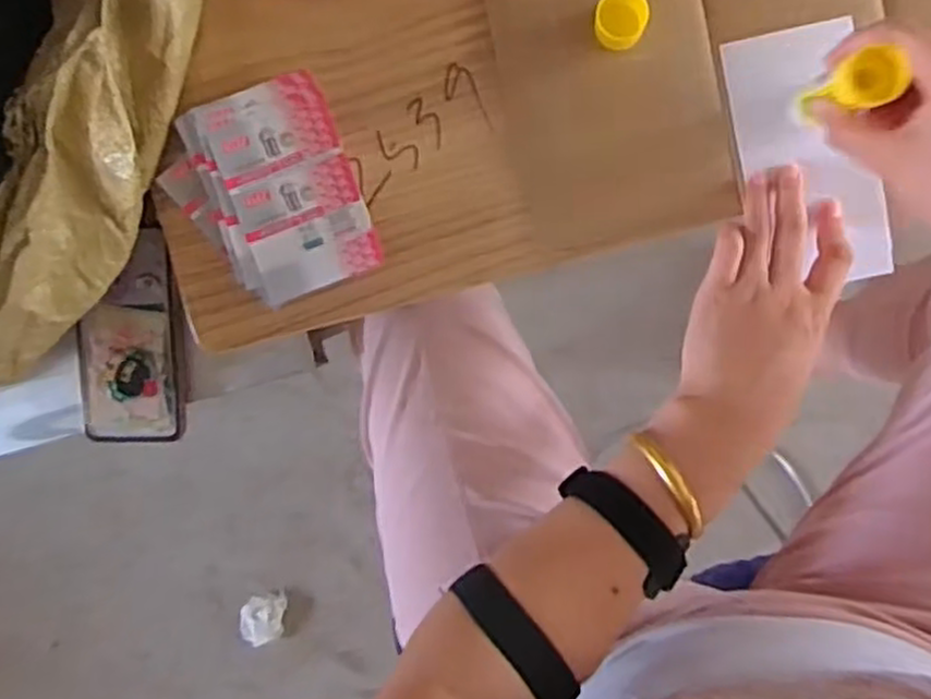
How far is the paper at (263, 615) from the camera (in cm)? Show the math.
Endpoints: (264, 594), (264, 645)
Physical size ~ 7.4 cm
Size in pixels = 645 - 594 = 51 px
Focal length ~ 810 px
Depth = focal length * physical size / size in pixels = 810 * 7.4 / 51 = 117.5 cm
